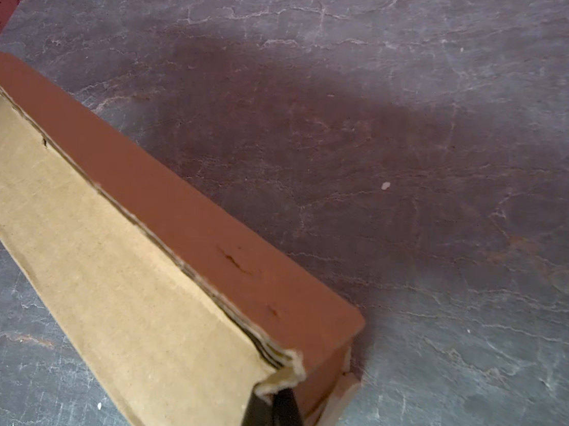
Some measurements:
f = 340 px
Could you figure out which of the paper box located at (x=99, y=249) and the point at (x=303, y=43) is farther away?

the point at (x=303, y=43)

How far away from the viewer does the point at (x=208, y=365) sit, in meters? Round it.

approx. 0.11 m

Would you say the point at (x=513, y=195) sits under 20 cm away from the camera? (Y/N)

N

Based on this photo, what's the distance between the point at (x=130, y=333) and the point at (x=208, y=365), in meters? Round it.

approx. 0.04 m

